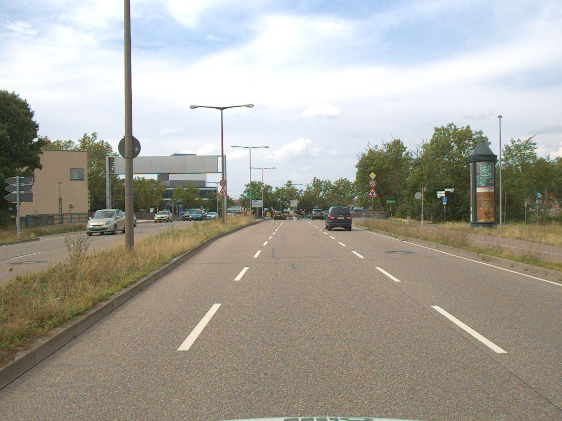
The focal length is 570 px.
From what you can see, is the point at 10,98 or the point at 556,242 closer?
the point at 556,242

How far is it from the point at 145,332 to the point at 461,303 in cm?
516

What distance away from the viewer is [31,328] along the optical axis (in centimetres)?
614

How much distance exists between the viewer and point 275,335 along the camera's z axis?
22.9 feet

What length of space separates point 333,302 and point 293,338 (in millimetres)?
2610

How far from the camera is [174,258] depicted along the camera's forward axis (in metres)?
15.6

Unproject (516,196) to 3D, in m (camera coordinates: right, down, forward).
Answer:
(25.47, -1.38, 60.69)

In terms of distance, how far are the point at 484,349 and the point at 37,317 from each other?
5.10m

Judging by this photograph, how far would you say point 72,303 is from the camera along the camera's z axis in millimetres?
7607

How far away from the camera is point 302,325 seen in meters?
7.54

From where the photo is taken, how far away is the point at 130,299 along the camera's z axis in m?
9.53

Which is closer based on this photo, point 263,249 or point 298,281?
point 298,281

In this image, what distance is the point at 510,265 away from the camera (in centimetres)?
1576

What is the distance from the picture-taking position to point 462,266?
1526 centimetres

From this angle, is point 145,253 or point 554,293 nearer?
point 554,293

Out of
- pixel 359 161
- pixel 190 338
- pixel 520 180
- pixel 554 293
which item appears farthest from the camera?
pixel 359 161

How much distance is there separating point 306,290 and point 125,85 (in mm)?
8073

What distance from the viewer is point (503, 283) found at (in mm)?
11835

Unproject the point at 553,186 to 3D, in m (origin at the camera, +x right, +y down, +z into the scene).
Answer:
(28.99, -2.44, 59.51)

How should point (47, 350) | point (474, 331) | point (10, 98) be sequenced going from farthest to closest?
point (10, 98), point (474, 331), point (47, 350)

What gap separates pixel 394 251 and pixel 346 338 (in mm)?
14428

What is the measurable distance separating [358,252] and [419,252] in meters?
2.38

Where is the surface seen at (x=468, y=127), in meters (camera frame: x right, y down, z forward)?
(21.88, -9.27, 65.63)
